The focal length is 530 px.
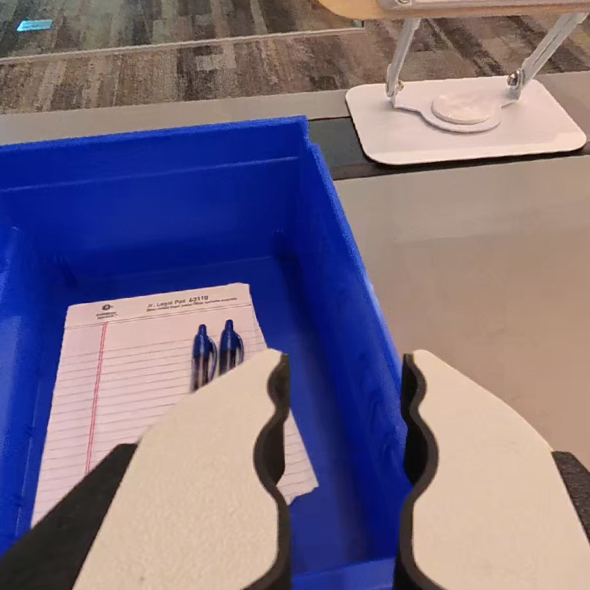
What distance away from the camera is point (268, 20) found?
9.756 feet

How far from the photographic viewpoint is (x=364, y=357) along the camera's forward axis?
0.837 feet

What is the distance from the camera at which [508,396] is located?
12.50 inches

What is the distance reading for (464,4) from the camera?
0.429m

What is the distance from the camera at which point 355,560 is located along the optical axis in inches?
9.75

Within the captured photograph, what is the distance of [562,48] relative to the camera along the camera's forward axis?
99.44 inches

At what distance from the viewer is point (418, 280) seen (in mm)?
404

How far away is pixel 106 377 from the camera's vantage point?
1.131 feet

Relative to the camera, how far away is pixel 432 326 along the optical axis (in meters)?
0.367
